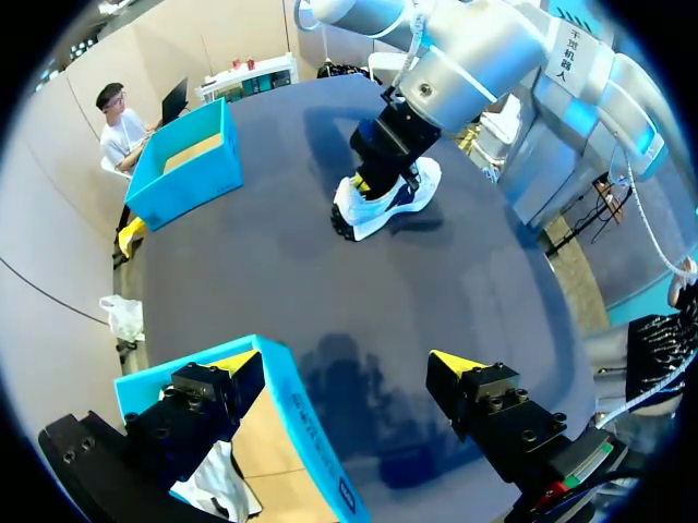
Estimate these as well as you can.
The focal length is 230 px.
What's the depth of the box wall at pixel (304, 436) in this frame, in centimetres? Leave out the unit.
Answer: 21.2
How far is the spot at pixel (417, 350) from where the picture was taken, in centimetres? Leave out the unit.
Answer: 36.1
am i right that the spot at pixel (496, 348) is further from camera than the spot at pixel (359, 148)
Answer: yep
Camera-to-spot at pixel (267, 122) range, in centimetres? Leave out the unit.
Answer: 65.5
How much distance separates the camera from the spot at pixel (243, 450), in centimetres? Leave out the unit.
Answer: 27.5
